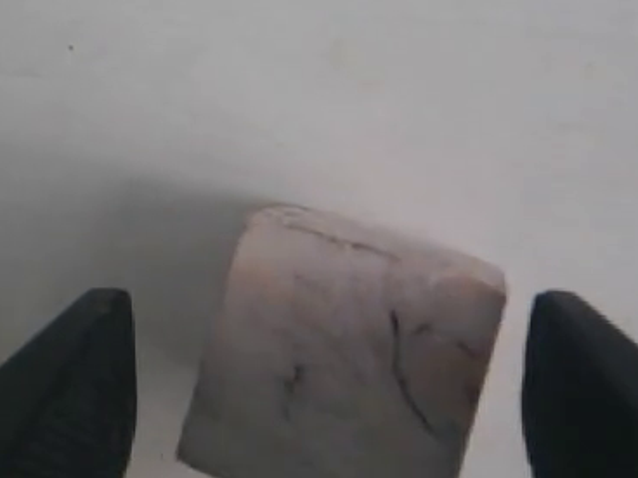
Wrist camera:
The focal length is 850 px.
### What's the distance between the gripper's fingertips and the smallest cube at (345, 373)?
0.3 centimetres

